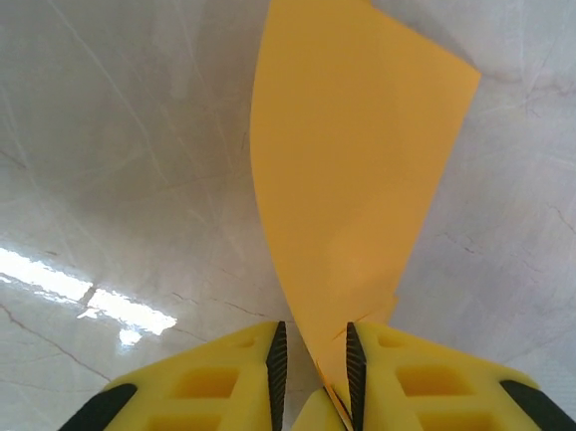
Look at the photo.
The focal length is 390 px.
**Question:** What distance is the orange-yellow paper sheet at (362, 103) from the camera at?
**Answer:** 4.8 inches

